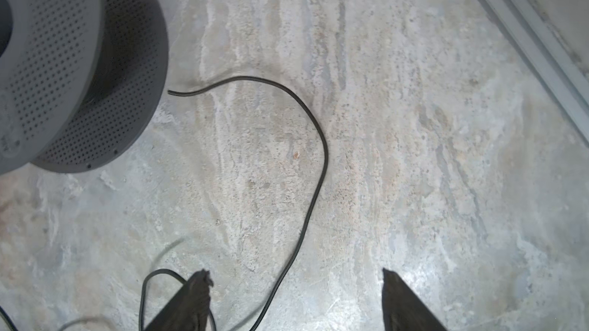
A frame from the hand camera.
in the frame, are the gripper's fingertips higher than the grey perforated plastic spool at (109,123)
No.
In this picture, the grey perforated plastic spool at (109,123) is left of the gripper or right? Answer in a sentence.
The grey perforated plastic spool at (109,123) lies to the gripper's left.
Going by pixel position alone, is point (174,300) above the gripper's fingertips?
No.
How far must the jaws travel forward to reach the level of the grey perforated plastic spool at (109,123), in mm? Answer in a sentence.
The along-axis distance from the fingertips to the grey perforated plastic spool at (109,123) works out to 157 millimetres.
